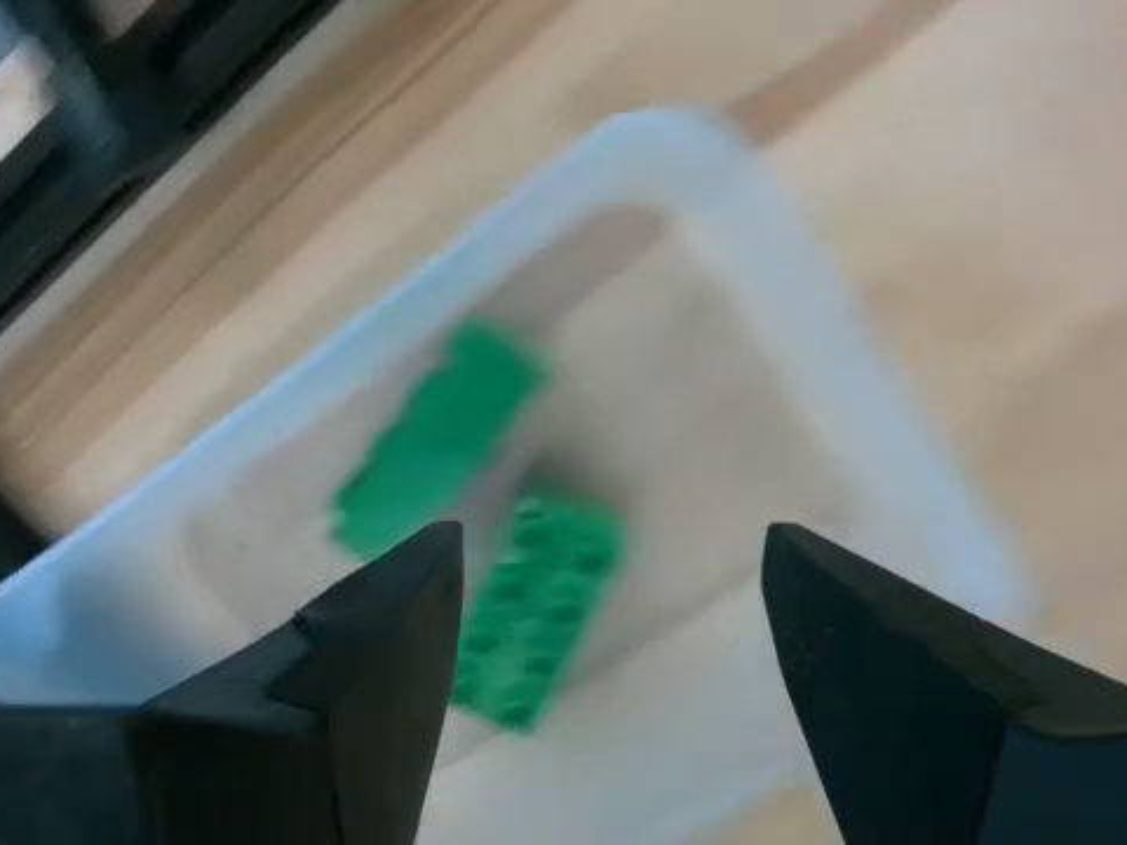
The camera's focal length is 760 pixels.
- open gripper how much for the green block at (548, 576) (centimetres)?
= 2.8
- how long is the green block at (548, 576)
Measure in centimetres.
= 6.4
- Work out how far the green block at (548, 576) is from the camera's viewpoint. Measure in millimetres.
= 192
